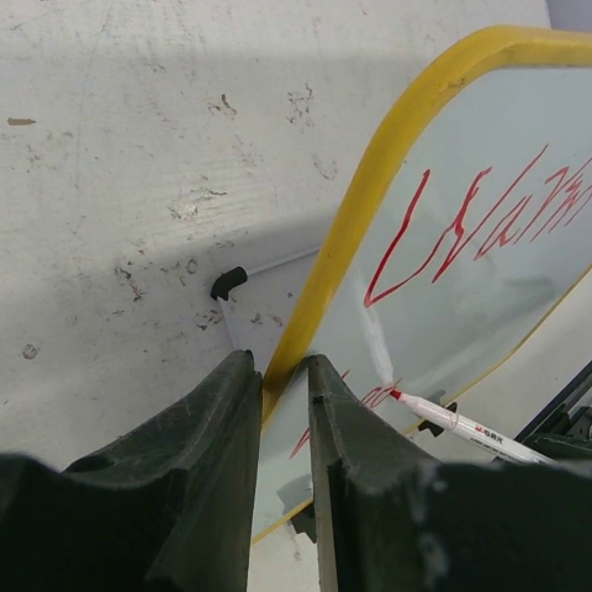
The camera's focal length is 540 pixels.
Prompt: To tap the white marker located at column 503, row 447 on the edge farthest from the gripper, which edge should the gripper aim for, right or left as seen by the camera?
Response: right

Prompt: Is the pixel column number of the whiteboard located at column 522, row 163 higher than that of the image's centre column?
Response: yes

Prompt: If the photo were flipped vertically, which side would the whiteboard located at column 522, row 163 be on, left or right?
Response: right

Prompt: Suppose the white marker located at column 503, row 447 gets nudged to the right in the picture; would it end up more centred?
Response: no

